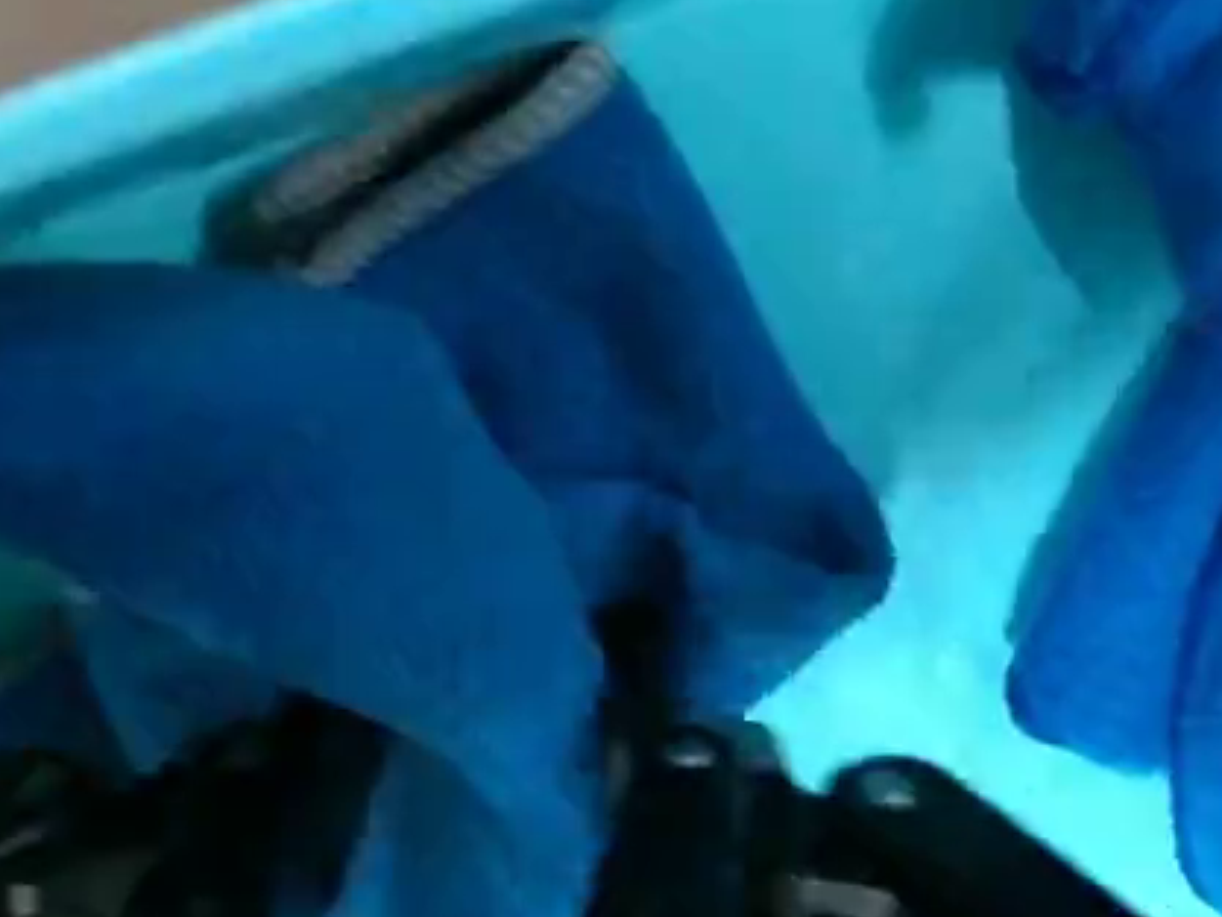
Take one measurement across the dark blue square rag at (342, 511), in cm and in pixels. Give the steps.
Real span ≈ 9.4 cm
Edge pixels: (119, 733), (685, 173)
Apparent span = √((685 - 119)² + (733 - 173)²) = 796 px
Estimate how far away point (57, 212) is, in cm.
12.9
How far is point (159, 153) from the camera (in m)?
0.103
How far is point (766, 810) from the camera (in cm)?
10.6
